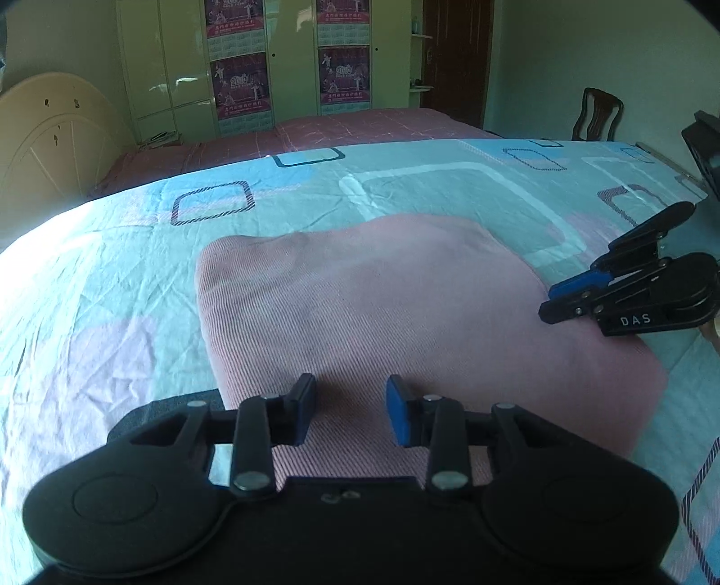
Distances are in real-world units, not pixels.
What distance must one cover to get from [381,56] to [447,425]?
278.3 centimetres

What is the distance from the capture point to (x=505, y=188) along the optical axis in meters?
0.436

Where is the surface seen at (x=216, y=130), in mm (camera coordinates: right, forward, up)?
(-984, 2053, 1272)

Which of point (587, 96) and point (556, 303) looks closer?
point (556, 303)

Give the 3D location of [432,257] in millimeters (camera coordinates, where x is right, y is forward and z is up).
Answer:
(58, 241, 36)

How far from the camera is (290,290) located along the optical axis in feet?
0.684

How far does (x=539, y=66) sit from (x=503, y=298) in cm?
345.5

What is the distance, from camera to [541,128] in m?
2.559

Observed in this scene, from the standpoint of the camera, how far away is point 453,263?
0.237 metres

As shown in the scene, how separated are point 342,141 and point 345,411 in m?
1.377

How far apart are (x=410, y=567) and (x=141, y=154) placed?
2.064 metres

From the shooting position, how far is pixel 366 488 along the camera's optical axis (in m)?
0.060

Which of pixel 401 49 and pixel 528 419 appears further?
pixel 401 49

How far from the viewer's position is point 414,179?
445 mm

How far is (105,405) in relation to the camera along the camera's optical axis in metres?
0.185

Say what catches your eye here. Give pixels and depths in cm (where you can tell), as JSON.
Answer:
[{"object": "pink bed", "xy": [360, 130], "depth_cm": 145.4}, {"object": "pink ribbed garment", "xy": [383, 316], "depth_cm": 19.4}, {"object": "dark door", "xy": [454, 57], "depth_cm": 258.5}, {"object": "bed sheet", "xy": [113, 292], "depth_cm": 27.4}, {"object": "cream headboard", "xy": [54, 134]}, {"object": "wooden chair", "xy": [598, 113], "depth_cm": 183.3}]

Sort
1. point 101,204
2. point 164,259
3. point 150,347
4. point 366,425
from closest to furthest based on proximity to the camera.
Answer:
point 366,425
point 150,347
point 164,259
point 101,204

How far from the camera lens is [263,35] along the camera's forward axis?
1693 millimetres
